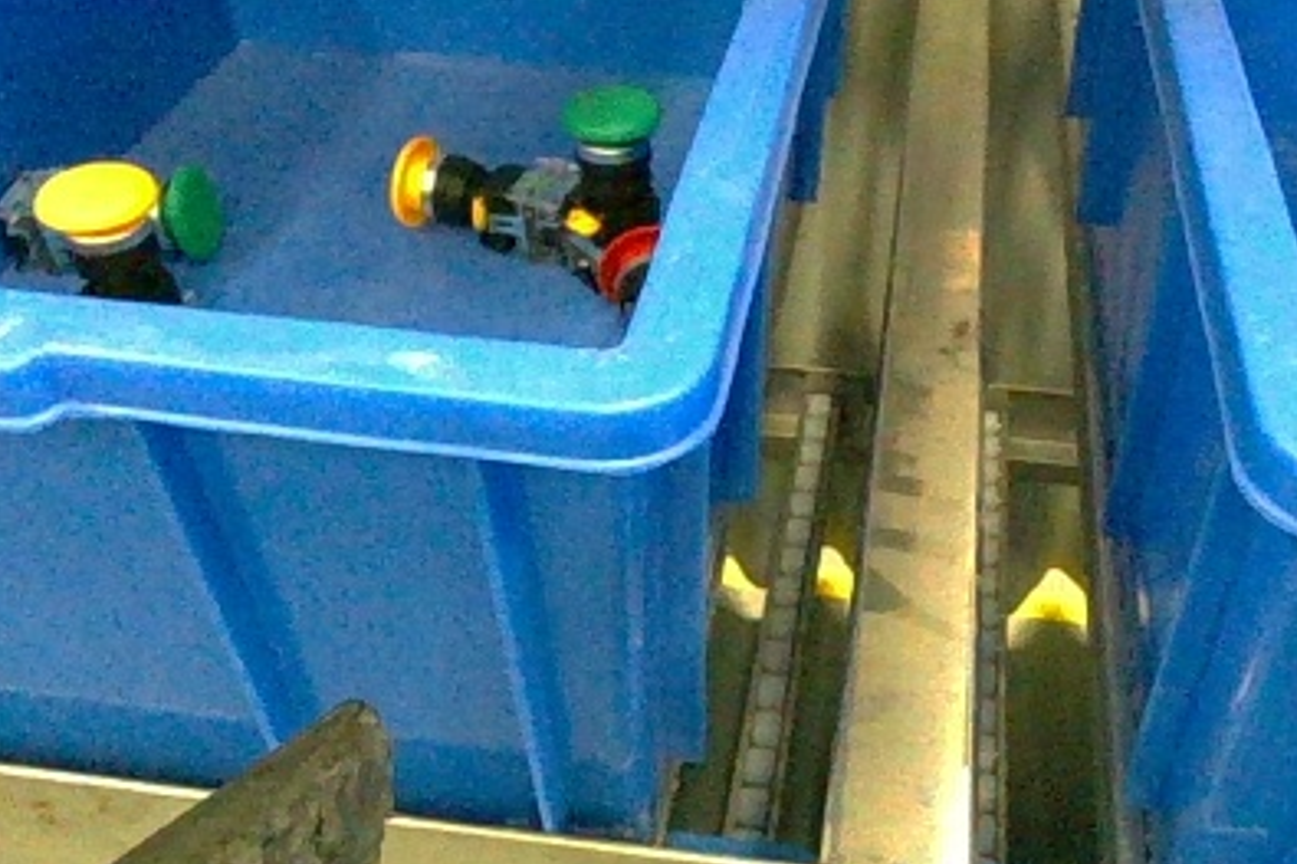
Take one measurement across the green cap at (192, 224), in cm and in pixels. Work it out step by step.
True size ≈ 4.0 cm
Opposite edges: (192, 165), (192, 261)
Size in pixels = 261 - 165 = 96 px
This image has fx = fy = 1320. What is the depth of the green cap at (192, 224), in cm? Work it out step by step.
Depth = focal length * true size / size in pixels = 1320 * 4.0 / 96 = 55.0 cm
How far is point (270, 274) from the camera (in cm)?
53.8
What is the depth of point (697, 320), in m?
0.241
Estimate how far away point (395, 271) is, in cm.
54.1
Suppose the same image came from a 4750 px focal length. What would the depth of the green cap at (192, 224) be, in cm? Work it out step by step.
Depth = focal length * true size / size in pixels = 4750 * 4.0 / 96 = 197.9 cm
